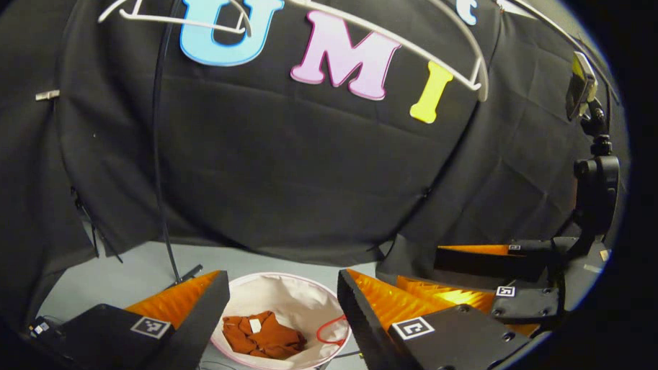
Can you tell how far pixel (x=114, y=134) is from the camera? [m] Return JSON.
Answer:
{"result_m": 0.567}
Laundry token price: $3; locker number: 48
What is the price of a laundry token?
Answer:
$3
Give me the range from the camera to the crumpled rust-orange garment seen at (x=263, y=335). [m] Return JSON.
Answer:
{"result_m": 0.709}
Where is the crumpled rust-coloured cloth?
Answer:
inside the white round bin
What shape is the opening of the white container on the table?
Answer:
round
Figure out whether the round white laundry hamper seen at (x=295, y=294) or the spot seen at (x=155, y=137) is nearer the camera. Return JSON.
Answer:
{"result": "spot seen at (x=155, y=137)"}
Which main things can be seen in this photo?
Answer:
colourful letters, black cloth, white hangers, gripper fingers, a white bin, rust-coloured fabric
